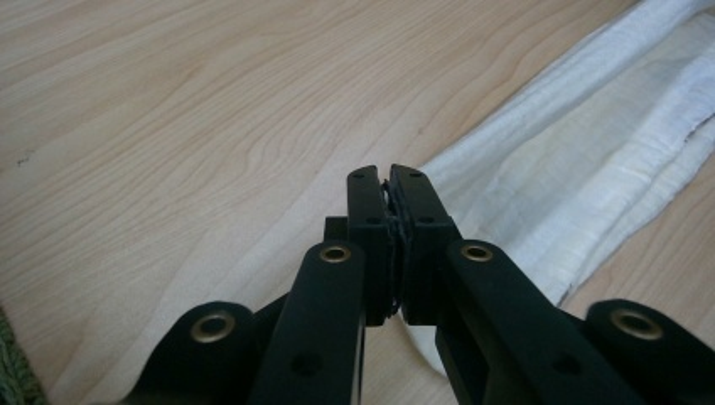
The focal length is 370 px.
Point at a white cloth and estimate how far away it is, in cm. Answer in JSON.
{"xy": [572, 166], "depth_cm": 19.0}
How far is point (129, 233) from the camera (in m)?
0.170
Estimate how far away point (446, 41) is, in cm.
23.7
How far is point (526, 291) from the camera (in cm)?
6.4
